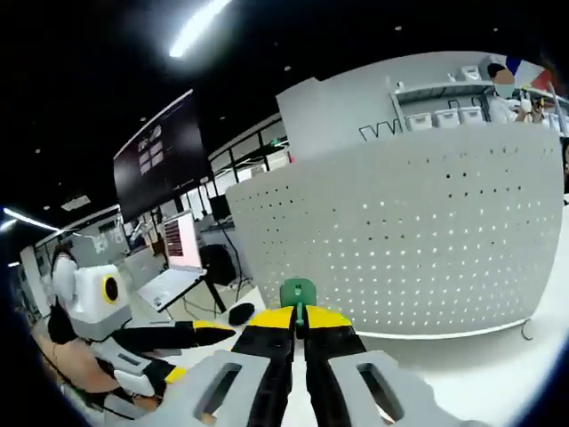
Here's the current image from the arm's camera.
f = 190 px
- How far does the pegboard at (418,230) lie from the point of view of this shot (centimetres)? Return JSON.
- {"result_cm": 22.7}
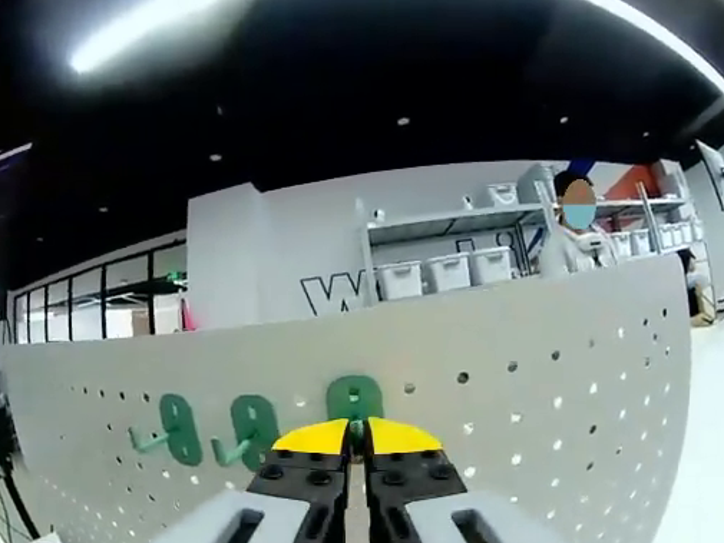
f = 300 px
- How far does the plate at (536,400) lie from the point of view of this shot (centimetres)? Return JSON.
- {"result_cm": 12.4}
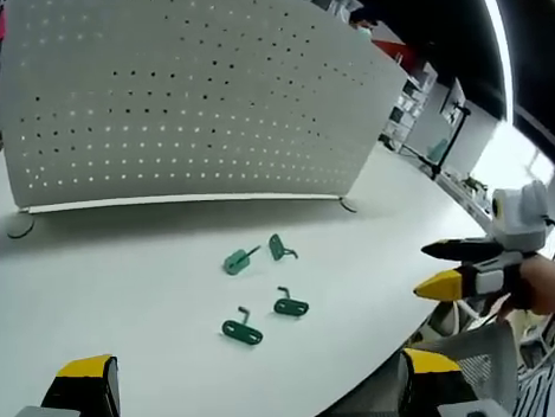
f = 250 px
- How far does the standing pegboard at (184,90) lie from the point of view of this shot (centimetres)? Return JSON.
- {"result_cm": 29.4}
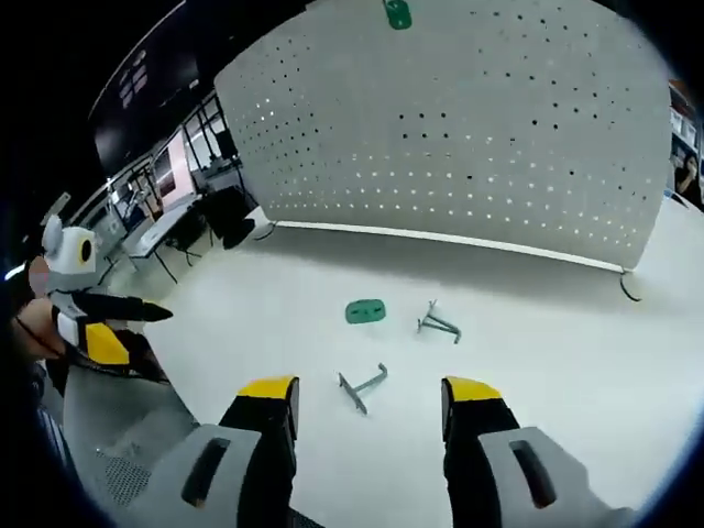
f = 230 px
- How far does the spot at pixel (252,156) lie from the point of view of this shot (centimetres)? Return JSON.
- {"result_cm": 37.5}
